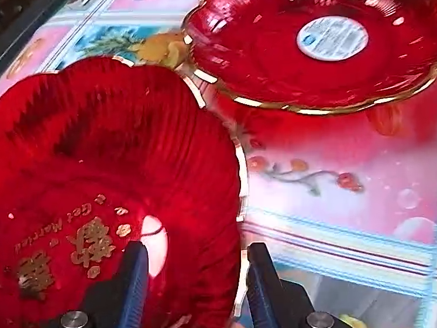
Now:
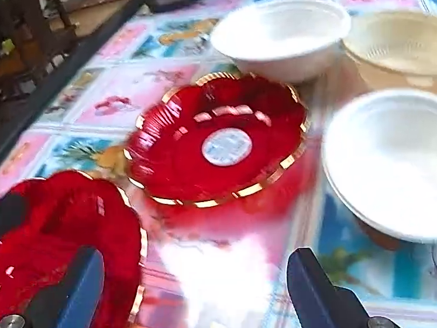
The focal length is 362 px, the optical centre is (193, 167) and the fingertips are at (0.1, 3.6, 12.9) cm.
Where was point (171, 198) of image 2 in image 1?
[261, 100]
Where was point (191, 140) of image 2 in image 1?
[278, 26]
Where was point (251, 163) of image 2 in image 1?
[373, 63]
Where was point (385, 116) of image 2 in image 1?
out of view
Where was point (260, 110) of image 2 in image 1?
out of view
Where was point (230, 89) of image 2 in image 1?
out of view
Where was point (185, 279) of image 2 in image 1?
[290, 236]
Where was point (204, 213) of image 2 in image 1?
[312, 128]
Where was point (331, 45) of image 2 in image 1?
out of view
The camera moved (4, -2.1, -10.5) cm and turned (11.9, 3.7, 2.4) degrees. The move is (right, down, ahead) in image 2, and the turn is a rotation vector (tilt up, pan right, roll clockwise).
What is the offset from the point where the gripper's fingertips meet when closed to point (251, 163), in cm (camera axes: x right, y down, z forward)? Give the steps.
Same point in image 1: (373, 63)
Lens distortion: too large to triangulate
Estimated depth: about 30.3 cm
Right of the camera = (x - centre x) * depth / focal length = (251 - 193) * 30.3 / 362 = 4.9 cm
Down from the camera = (y - centre y) * depth / focal length = (163 - 167) * 30.3 / 362 = -0.3 cm
From the fingertips = (right, down, depth) - fingertips = (4.9, -0.3, 30.3) - (0.1, 3.6, 12.9) = (4.8, -3.9, 17.4) cm
Would the fingertips close on that exact spot? no
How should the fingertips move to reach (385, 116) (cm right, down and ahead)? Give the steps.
Same point in image 1: out of view, so can't triangulate
Estimated depth: about 25.1 cm
Right of the camera: about 14.9 cm
Down from the camera: about -3.9 cm
From the fingertips = (right, down, depth) - fingertips = (14.9, -3.9, 25.1) - (0.1, 3.6, 12.9) = (14.8, -7.5, 12.2) cm
Would the fingertips close on that exact spot? no
